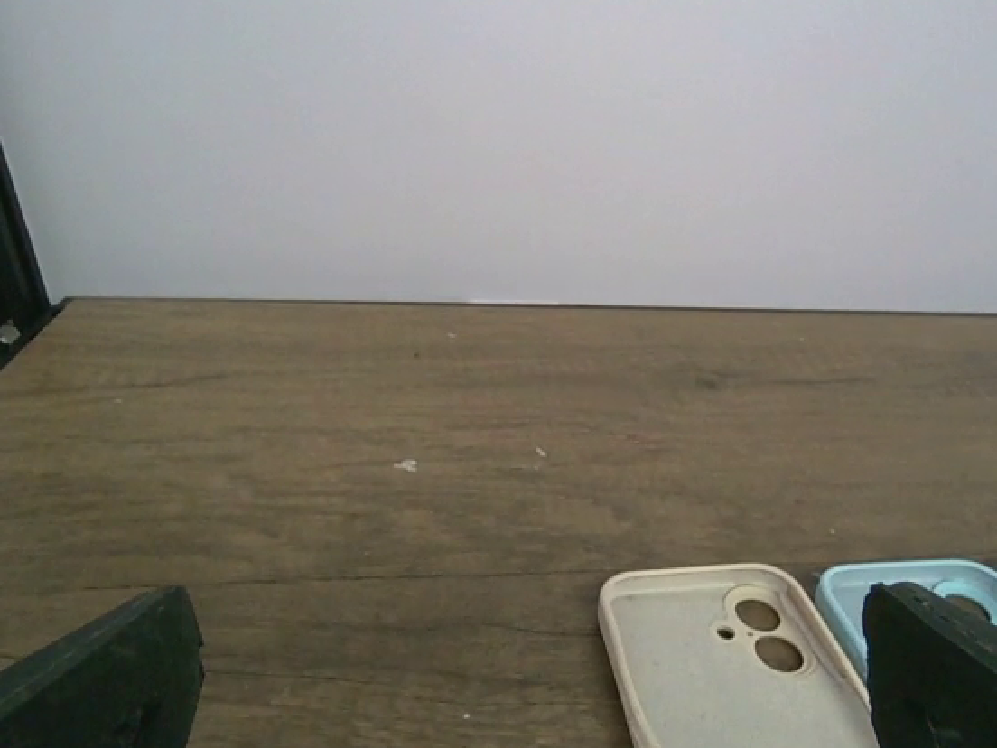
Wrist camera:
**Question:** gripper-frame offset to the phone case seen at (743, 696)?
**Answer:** Right: 0.070 metres; down: 0.117 metres; forward: 0.089 metres

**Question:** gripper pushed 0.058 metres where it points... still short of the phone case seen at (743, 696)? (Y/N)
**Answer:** Y

